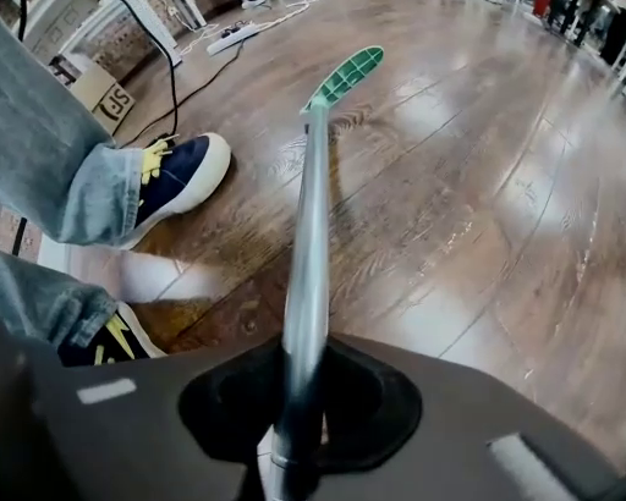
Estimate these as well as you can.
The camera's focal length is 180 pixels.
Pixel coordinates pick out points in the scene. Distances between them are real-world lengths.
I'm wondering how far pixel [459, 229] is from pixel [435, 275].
5.2 cm
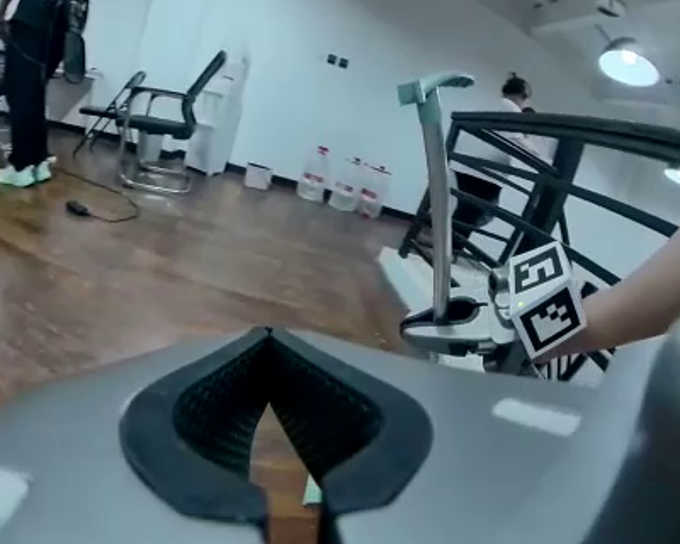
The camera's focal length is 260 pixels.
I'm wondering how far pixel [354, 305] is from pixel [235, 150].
174.9 cm
